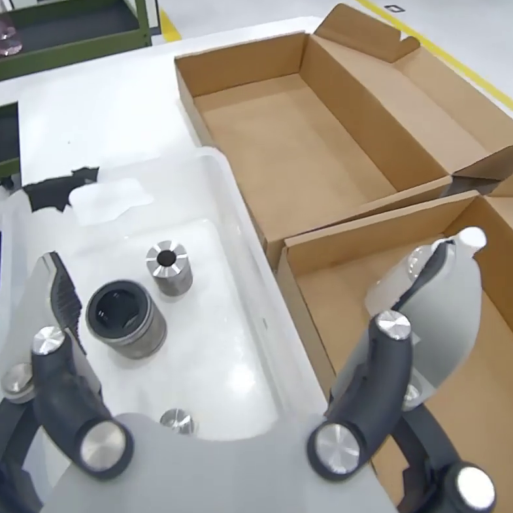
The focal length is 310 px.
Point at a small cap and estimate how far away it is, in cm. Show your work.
Pixel: (177, 419)
Endpoints: (165, 413), (195, 428)
Span in pixels = √((195 − 165)² + (428 − 413)²) = 34 px
Real span ≈ 2.7 cm
Depth = focal length × real span ÷ span in pixels = 310 × 2.7 ÷ 34 = 24.6 cm
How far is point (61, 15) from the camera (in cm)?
107.0
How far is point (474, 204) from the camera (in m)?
0.302
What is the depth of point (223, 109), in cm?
46.8
